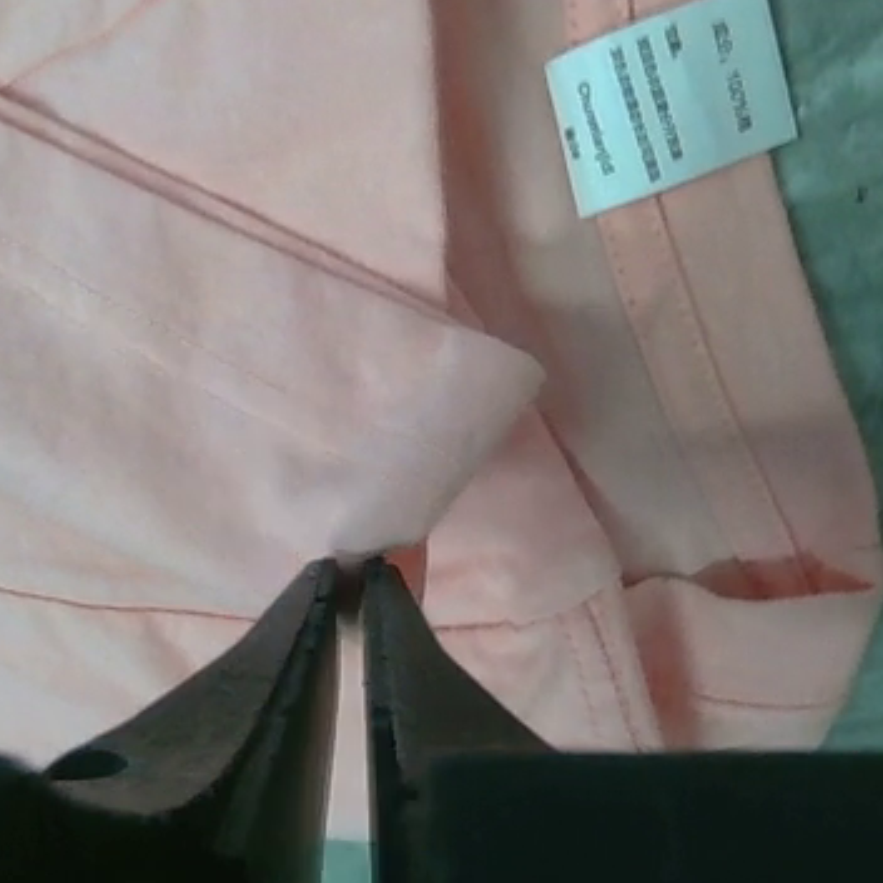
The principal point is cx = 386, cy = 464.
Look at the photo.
Find the care label in the camera frame (x right, y down, z forward) and report its coordinates in m.
[0.045, -0.058, 0.153]

